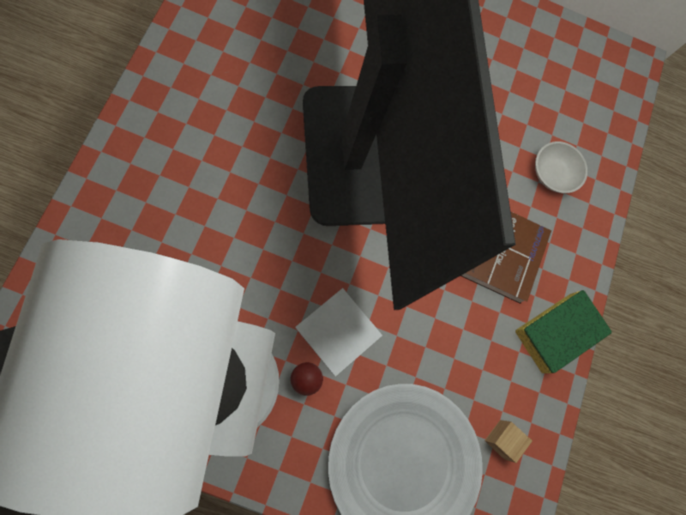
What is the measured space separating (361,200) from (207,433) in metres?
0.537

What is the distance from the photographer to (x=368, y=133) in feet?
2.204

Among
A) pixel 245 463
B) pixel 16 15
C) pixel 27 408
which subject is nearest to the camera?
pixel 27 408

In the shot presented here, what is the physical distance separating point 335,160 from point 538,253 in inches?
12.85

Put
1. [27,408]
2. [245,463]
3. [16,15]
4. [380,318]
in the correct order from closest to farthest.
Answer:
1. [27,408]
2. [245,463]
3. [380,318]
4. [16,15]

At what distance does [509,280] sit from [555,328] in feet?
0.294

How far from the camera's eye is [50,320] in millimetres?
244

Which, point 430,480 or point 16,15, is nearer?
point 430,480

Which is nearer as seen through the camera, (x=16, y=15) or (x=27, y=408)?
(x=27, y=408)

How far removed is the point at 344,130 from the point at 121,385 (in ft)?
1.944

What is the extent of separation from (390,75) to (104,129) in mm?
444

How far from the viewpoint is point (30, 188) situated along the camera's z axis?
132.7 cm

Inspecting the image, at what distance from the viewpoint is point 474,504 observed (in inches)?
27.36

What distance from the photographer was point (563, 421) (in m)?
0.752

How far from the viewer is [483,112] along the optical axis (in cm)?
35.7

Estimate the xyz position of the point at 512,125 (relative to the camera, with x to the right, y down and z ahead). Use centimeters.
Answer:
(26.9, -20.9, 85.0)

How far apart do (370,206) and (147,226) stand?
0.312 metres

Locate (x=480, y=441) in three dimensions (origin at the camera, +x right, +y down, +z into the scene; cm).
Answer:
(18.8, 25.1, 73.0)

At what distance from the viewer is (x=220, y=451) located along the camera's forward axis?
467mm

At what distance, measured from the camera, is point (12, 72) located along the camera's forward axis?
138.8cm

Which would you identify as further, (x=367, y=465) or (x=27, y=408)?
(x=367, y=465)

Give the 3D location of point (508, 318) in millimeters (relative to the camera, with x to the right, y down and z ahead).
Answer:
(240, 89, 775)

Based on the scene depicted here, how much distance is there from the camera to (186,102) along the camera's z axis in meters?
0.786
